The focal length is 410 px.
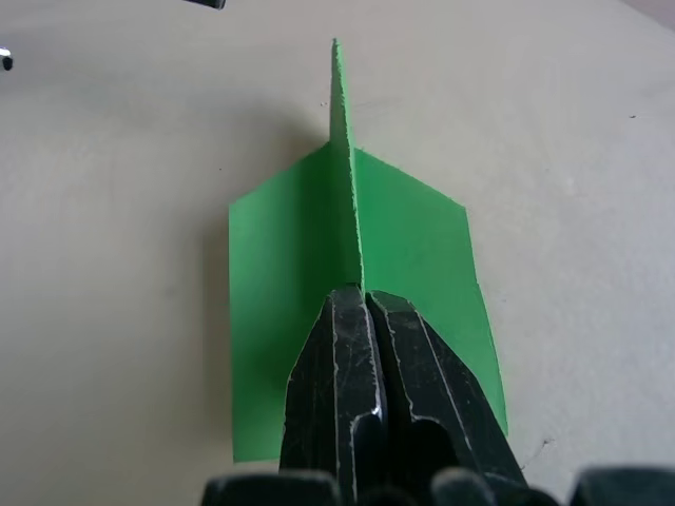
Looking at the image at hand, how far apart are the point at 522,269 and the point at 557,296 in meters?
0.014

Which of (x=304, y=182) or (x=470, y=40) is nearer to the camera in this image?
(x=304, y=182)

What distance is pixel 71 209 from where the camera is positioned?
0.526 feet

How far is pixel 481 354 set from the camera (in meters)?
0.124

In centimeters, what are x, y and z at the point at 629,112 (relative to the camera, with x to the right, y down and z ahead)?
(12.7, -6.1, 17.9)

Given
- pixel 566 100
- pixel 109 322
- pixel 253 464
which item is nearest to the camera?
pixel 253 464

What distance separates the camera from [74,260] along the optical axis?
5.80 inches

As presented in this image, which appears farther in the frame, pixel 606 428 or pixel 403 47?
pixel 403 47

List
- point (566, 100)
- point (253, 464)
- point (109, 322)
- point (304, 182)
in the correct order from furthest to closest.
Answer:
point (566, 100)
point (304, 182)
point (109, 322)
point (253, 464)

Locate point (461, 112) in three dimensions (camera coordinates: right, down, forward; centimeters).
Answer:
(5.5, -6.2, 18.3)

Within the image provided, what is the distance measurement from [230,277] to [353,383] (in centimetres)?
8.6

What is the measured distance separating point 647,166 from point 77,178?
230mm

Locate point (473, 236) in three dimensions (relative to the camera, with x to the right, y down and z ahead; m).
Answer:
(0.048, -0.005, 0.146)

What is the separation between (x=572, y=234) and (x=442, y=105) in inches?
3.17

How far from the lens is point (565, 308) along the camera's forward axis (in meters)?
0.129

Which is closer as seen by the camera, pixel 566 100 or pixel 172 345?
pixel 172 345

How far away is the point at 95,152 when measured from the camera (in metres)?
0.177

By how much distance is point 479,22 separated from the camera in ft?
0.725

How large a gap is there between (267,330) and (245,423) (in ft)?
0.089

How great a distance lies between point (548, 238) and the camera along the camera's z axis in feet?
0.472

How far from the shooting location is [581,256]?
0.458 feet

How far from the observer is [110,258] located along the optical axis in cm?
14.7

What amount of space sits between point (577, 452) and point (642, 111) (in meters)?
0.153
